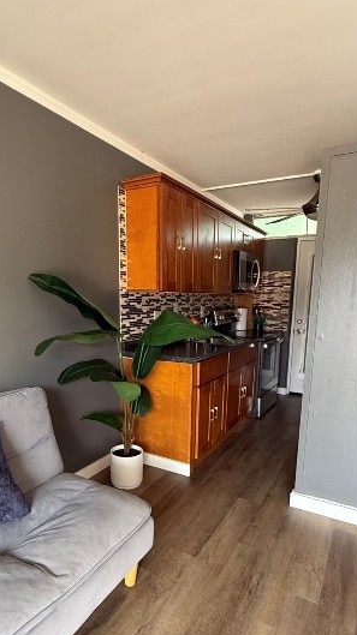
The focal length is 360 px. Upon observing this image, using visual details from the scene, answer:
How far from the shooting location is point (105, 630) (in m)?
1.36

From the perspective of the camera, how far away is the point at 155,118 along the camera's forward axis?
255 centimetres

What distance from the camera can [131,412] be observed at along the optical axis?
8.68 feet

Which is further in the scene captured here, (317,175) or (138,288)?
(317,175)

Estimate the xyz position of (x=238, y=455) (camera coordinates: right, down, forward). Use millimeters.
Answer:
(550, 1290, 3215)

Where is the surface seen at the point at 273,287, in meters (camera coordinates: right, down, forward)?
(1.41, -0.38, 5.65)

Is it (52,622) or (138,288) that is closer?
(52,622)

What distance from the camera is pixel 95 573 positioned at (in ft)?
4.11

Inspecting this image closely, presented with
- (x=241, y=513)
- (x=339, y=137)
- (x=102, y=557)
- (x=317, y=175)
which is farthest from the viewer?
(x=317, y=175)

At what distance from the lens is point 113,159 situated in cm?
289

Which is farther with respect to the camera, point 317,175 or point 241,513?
point 317,175

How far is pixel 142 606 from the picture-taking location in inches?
58.7

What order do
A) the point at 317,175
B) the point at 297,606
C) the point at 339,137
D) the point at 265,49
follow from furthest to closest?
1. the point at 317,175
2. the point at 339,137
3. the point at 265,49
4. the point at 297,606

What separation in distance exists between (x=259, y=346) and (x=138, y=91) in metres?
2.73

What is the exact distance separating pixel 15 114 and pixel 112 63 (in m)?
0.60

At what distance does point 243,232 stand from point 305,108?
241 cm

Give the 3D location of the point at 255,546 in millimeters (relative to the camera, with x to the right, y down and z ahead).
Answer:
(450, 1347, 1963)

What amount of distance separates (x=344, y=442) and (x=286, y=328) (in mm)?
3313

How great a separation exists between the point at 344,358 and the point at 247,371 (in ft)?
5.32

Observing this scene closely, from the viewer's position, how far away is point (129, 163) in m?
3.06

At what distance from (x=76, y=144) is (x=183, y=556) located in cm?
262

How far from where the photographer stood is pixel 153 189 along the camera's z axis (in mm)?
2934

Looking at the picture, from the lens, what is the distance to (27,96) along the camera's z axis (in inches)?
86.9
